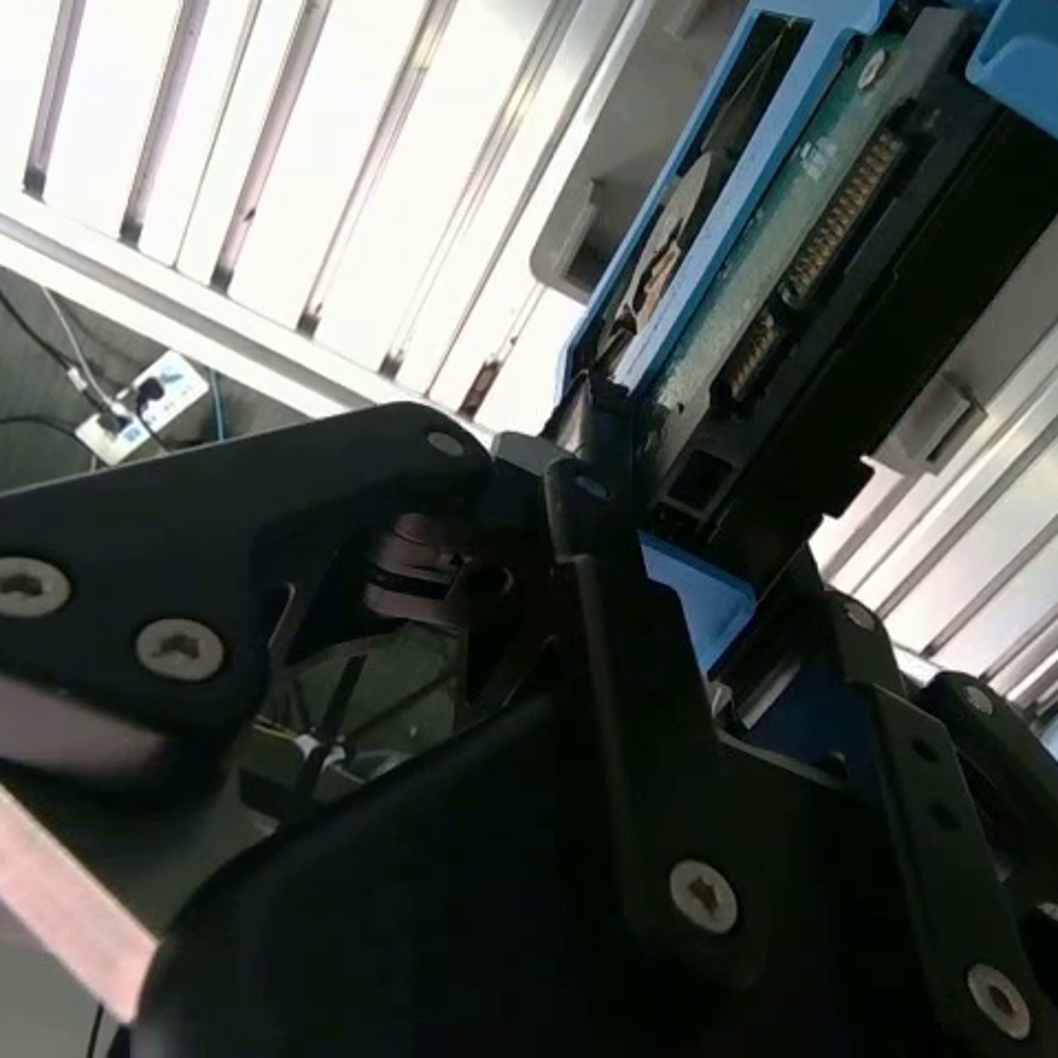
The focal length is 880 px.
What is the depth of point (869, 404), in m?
0.119
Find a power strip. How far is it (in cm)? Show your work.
Position in the image: (179, 384)
Endpoints: (126, 389), (161, 431)
Apparent size = √((161 − 126)² + (431 − 389)²) = 55 px
Real size ≈ 7.7 cm
Distance = focal length × real size ÷ apparent size = 880 × 7.7 ÷ 55 = 123.2 cm
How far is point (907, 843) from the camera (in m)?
0.082
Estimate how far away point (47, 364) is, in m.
1.299
